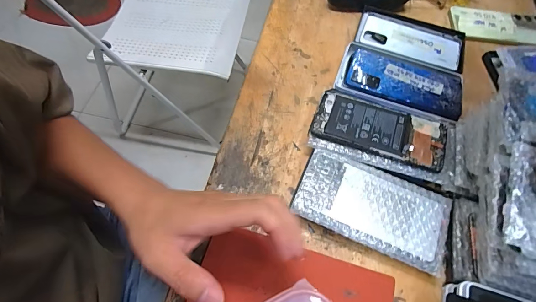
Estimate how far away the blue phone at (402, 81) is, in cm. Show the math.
Edge pixels: (346, 64), (462, 100)
True size across the line of sight ≈ 17.7 cm
Apparent size = sqrt((462 - 346)^2 + (100 - 64)^2) = 121 px
Focal length ≈ 310 px
Depth = focal length * true size / apparent size = 310 * 17.7 / 121 = 45.3 cm
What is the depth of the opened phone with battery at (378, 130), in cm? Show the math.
Edge pixels: (316, 111), (445, 152)
True size across the line of sight ≈ 17.3 cm
Apparent size = sqrt((445 - 316)^2 + (152 - 111)^2) = 135 px
Depth = focal length * true size / apparent size = 310 * 17.3 / 135 = 39.7 cm
